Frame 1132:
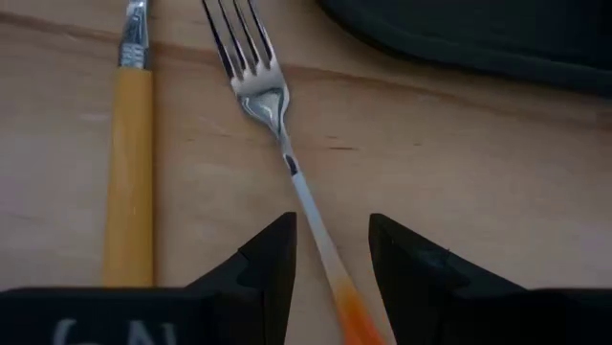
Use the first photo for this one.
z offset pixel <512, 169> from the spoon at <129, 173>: 23 mm
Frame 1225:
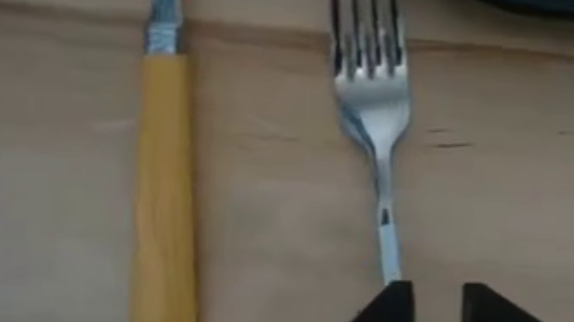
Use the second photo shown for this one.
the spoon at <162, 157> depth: 161 mm
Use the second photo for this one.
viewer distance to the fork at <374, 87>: 162 mm
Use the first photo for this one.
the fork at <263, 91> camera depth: 122 mm
